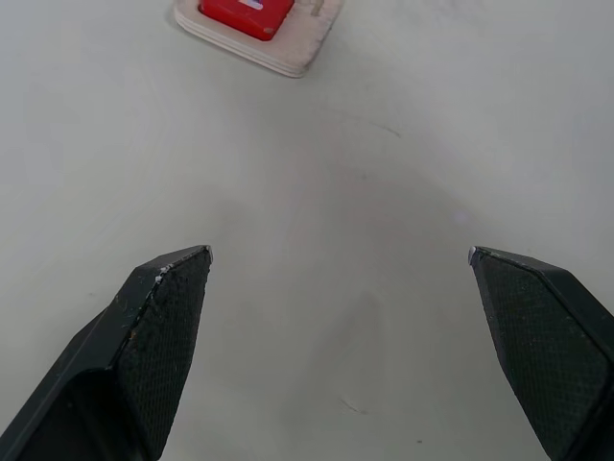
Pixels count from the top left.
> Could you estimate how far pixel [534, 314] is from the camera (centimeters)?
7.3 cm
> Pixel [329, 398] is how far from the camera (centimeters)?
11.9 cm
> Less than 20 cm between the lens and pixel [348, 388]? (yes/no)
yes
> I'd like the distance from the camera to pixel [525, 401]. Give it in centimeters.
7.5 cm
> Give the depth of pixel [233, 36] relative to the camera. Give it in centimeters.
15.9 cm
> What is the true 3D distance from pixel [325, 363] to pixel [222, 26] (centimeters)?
14.2 cm
